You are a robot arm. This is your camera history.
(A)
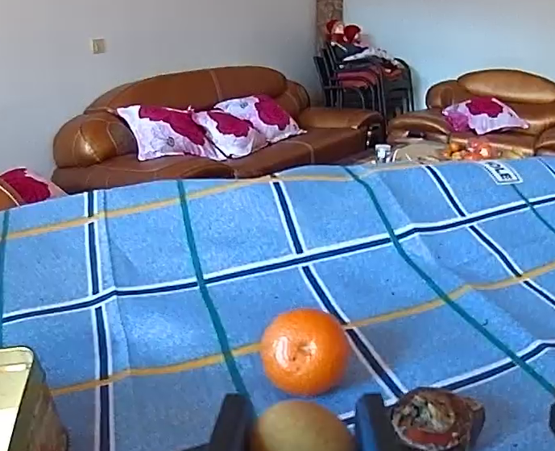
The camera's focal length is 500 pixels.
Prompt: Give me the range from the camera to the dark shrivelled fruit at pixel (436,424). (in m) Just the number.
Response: 0.19

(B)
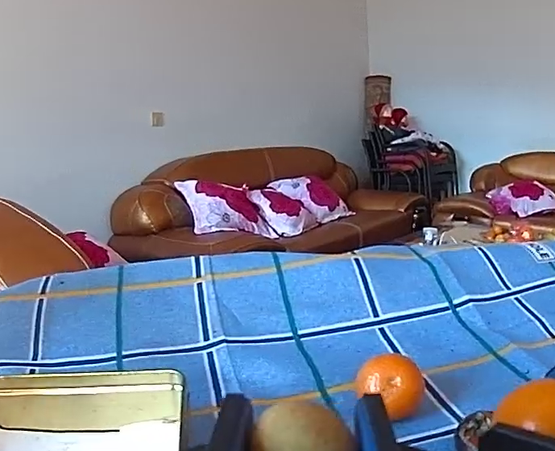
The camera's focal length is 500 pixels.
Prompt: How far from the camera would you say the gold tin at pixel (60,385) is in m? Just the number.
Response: 0.28

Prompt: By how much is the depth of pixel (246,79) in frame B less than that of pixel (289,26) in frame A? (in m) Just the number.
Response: 0.56

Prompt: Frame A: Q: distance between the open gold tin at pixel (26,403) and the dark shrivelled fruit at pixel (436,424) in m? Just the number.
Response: 0.18

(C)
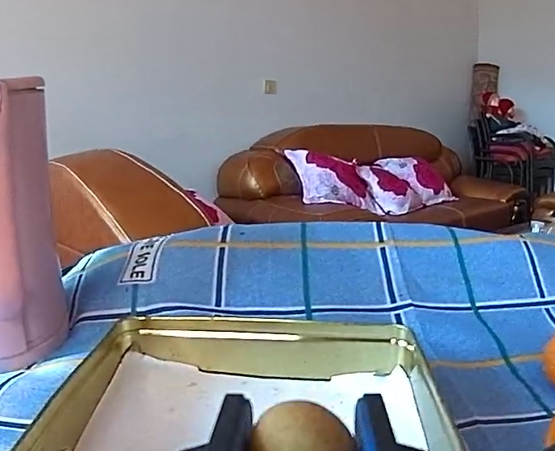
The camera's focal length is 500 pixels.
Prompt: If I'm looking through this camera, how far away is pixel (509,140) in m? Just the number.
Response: 3.76

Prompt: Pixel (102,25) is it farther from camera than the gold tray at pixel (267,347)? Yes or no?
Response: yes

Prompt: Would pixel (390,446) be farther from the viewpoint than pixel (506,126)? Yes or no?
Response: no

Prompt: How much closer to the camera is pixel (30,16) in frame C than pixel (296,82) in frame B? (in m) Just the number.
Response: 1.84

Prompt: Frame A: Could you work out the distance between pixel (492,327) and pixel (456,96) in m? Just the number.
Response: 3.71

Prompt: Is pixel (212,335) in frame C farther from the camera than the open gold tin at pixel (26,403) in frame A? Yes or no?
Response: yes

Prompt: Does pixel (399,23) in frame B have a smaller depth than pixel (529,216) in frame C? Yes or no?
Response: no

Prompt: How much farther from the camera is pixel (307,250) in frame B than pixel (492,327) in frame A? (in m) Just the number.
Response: 2.26

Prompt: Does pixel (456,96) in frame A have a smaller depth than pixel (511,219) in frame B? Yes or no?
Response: no

